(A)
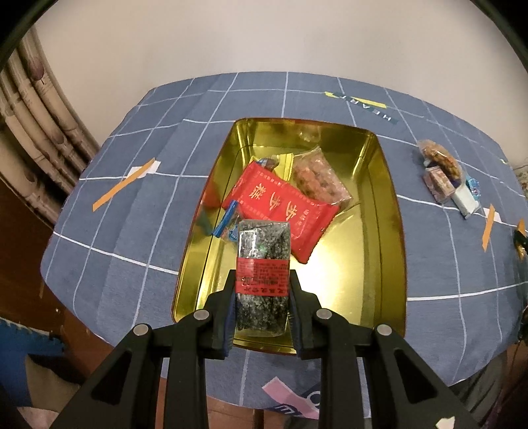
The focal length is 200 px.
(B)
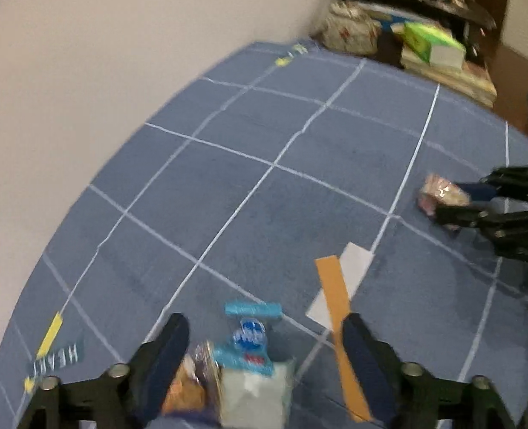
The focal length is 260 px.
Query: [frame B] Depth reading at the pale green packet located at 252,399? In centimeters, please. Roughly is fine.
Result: 14 centimetres
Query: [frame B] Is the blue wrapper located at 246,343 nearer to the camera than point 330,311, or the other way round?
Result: the blue wrapper located at 246,343
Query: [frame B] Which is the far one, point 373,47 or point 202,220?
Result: point 373,47
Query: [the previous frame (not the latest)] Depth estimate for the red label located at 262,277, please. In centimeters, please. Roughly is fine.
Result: 10 centimetres
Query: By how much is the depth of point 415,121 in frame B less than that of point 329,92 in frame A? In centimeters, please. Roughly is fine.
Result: 6 centimetres
